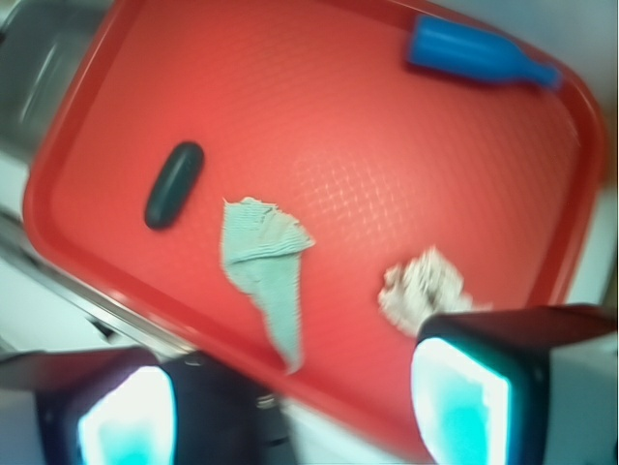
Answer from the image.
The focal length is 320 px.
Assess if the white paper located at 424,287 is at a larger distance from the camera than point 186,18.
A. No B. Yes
A

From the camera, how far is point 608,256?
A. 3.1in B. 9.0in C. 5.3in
B

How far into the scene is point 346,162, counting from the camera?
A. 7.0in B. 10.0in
B

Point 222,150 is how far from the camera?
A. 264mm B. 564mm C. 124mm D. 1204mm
A

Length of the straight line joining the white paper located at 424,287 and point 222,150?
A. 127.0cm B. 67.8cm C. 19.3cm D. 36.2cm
C

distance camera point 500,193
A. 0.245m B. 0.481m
A

